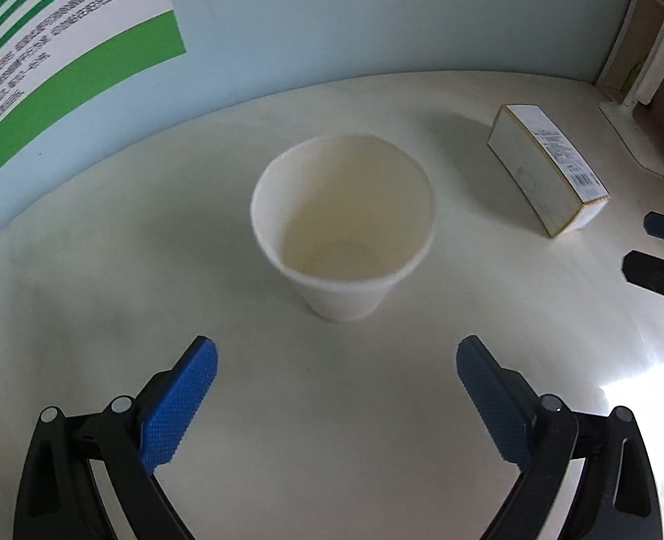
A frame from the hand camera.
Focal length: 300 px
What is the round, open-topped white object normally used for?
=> Holding drinks
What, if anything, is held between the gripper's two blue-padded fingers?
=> Nothing
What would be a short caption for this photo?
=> Open gripper approaching a white cup
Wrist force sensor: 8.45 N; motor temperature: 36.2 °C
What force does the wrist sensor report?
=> 8.45 N
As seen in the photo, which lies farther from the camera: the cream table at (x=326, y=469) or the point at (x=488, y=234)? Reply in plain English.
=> Comparing the cream table at (x=326, y=469) with the point at (x=488, y=234), the object at greater depth is the point at (x=488, y=234).
